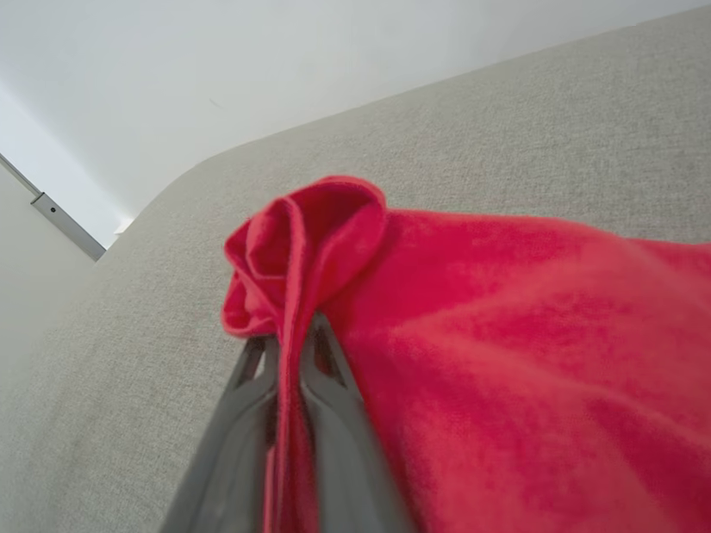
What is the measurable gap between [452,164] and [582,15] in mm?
322

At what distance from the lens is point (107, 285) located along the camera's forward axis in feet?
1.258

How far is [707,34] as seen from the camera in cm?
27.5

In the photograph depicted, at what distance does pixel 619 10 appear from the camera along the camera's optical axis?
45.0 centimetres

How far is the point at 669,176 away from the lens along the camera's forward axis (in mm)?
197

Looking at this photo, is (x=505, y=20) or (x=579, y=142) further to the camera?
(x=505, y=20)

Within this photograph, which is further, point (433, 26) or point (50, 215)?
point (50, 215)

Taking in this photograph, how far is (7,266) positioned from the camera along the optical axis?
1042 mm

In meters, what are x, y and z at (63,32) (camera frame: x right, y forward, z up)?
(-0.539, 0.730, 0.437)

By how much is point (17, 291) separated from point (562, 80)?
130.5 centimetres

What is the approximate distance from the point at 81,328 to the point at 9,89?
95.0 cm

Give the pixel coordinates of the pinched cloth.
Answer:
(292, 256)

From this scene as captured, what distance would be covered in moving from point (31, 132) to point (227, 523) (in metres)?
1.333

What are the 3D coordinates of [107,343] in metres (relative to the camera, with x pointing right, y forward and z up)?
(-0.192, 0.308, -0.060)

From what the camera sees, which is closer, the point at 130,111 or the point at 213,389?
the point at 213,389

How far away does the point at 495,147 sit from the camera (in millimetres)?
266

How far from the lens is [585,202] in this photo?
0.204 metres

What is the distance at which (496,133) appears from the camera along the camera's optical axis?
28.0 cm
